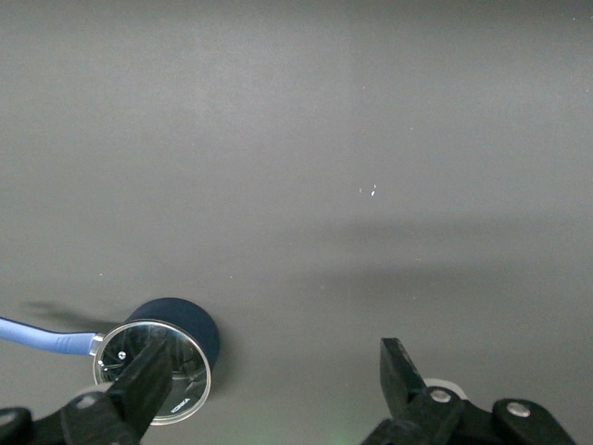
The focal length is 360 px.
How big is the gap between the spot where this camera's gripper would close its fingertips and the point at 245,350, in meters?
0.466

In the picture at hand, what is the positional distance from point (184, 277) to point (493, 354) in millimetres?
521

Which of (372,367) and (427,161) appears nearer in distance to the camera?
(427,161)

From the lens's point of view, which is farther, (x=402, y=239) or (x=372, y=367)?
(x=372, y=367)

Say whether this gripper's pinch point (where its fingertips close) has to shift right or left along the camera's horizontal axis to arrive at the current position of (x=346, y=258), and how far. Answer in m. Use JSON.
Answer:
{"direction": "right", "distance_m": 0.084}

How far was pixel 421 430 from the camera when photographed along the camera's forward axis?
85 millimetres

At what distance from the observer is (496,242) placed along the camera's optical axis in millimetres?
543

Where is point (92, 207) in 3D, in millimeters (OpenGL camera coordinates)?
(-316, 29, -543)

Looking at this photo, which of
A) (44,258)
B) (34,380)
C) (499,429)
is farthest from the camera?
(34,380)

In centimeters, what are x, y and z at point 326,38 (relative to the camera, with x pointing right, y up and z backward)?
(3.6, 25.2, -47.9)

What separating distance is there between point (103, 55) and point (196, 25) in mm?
137

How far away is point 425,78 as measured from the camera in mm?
488

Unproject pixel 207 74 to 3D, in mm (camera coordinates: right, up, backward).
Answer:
(-127, 210, -493)

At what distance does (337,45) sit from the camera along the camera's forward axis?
481 mm

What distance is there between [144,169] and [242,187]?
0.147 m

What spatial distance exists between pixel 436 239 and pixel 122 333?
480 mm

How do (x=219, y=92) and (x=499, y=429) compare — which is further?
(x=219, y=92)

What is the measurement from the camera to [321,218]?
540mm

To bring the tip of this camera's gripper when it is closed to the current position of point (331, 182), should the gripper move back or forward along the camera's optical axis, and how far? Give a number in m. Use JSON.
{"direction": "forward", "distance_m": 0.362}

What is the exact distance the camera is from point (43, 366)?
0.612 meters

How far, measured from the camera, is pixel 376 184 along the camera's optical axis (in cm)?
52.6

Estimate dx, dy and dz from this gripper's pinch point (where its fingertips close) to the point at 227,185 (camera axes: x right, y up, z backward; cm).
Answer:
(-9.6, 12.2, -36.7)

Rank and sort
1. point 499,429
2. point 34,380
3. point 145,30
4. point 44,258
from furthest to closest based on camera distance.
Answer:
point 34,380 → point 44,258 → point 145,30 → point 499,429

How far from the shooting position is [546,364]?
1.947 feet

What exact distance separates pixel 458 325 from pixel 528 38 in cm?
42.7

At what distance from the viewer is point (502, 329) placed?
0.579m

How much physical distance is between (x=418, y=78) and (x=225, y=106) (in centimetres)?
26.9
